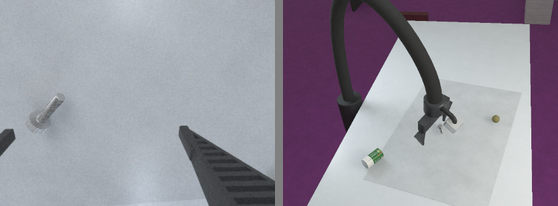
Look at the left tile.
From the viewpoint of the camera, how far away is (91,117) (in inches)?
6.86

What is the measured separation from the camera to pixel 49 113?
0.16m

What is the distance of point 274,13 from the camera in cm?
12.3

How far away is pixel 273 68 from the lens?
0.14m

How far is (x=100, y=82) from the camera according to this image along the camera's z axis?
0.15 meters

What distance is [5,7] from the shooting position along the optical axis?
125 mm

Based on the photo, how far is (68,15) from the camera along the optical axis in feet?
0.41

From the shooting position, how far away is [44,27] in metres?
0.13
